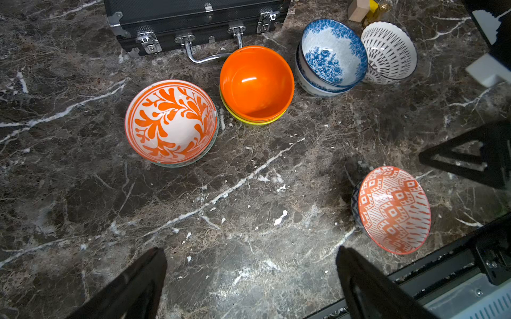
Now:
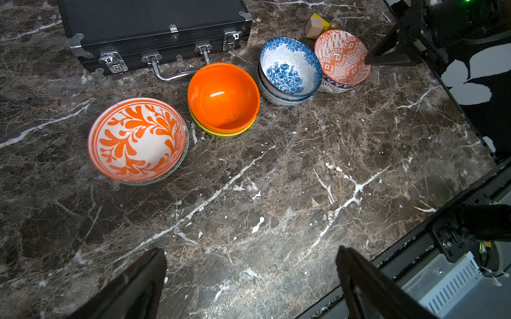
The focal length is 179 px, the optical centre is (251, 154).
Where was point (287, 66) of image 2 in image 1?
[327, 53]
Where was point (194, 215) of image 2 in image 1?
[218, 201]
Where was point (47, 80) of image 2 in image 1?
[89, 58]
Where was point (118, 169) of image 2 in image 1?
[150, 150]
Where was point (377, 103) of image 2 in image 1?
[425, 99]
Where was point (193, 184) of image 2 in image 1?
[219, 170]
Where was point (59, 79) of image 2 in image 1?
[99, 58]
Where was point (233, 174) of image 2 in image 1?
[259, 164]
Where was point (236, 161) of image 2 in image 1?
[263, 151]
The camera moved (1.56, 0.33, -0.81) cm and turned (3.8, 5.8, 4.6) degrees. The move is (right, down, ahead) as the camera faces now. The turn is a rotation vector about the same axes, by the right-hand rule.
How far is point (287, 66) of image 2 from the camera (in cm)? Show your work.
Same point in image 1: (327, 53)
Lens distortion: small, but non-square pixels can throw off triangulation
Estimated depth ≈ 36.1 cm
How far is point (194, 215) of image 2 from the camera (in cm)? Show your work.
Same point in image 1: (218, 201)
Lens distortion: small
Corrected for the turn = (218, 201) rotated by (-3.8, -5.8, -4.6) degrees = (203, 219)
Parallax in x = 203 - 194 = 9 px, too small to triangulate
Estimated depth ≈ 28.2 cm
